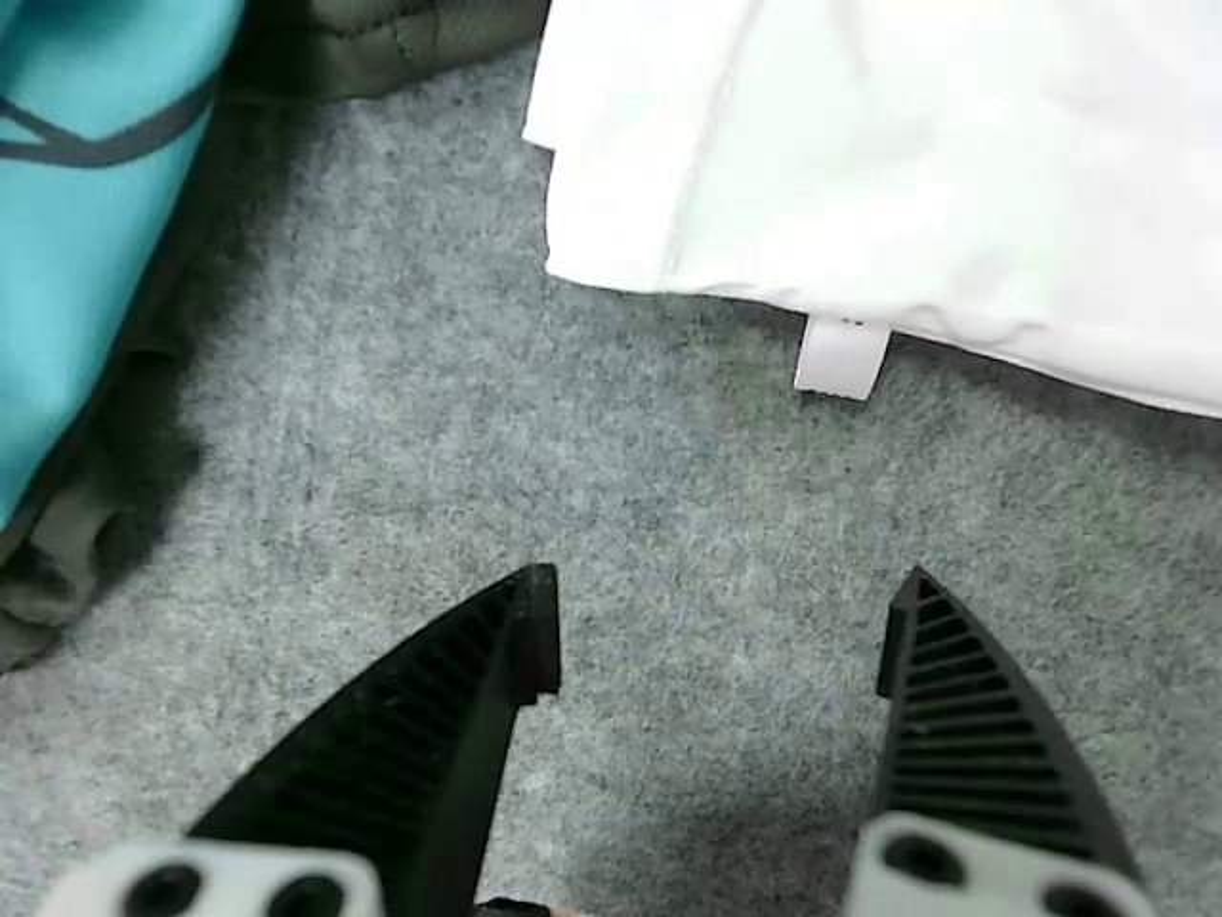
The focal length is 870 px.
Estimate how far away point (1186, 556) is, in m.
0.182
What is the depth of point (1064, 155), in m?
0.140
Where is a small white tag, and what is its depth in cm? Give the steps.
Pixel: (841, 356)
Endpoints: (800, 351), (881, 364)
Size in the image = √((881 − 800)² + (364 − 351)²) = 82 px
Real size ≈ 1.5 cm
Distance = focal length × real size ÷ size in the image = 870 × 1.5 ÷ 82 = 15.9 cm
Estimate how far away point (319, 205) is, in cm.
16.6
